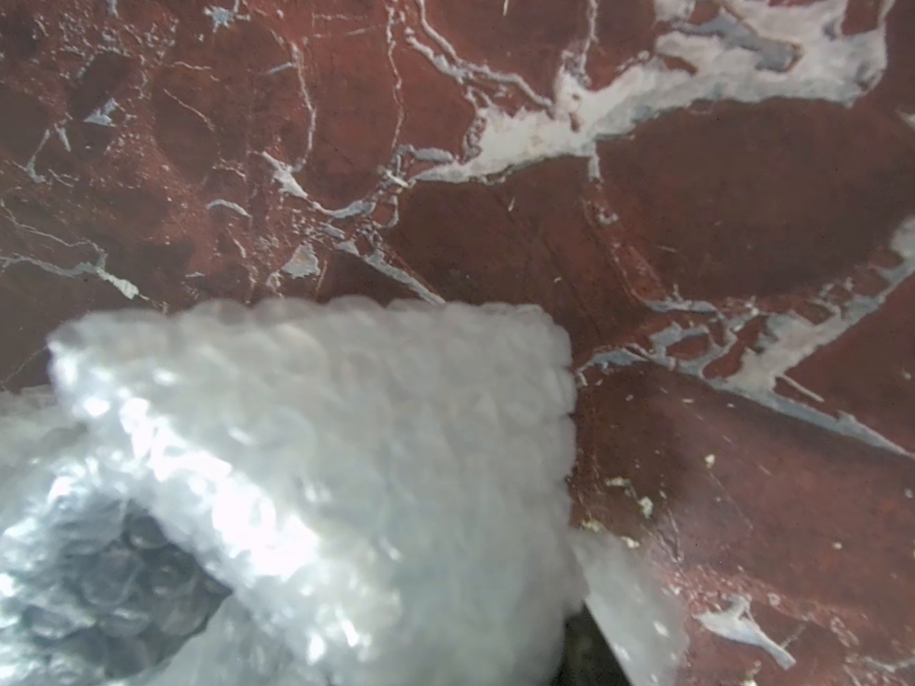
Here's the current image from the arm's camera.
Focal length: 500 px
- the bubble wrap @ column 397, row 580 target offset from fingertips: Left by 0.010 m, up by 0.030 m, back by 0.018 m
